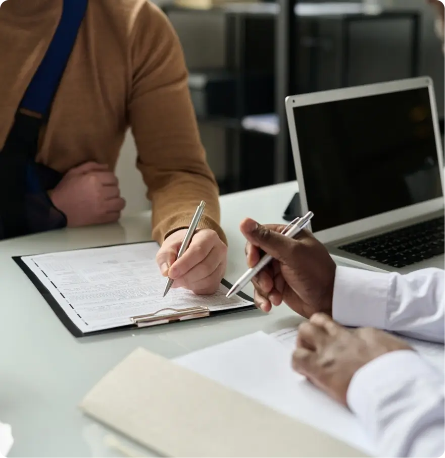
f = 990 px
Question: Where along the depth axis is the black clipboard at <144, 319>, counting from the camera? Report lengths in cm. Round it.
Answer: 117

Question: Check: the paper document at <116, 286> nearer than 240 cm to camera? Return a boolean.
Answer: True

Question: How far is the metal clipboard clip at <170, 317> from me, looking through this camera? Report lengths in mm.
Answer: 1186

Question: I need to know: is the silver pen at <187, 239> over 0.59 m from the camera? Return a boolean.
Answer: True

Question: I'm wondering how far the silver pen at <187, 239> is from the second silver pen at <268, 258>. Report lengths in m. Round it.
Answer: 0.16

